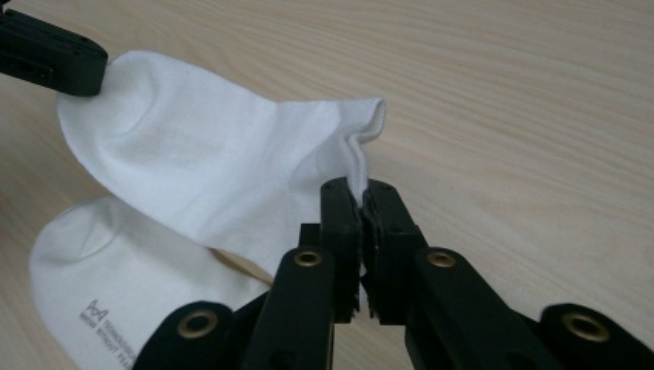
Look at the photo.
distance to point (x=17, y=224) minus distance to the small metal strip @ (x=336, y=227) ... no small metal strip in view
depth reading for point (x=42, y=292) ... 187 mm
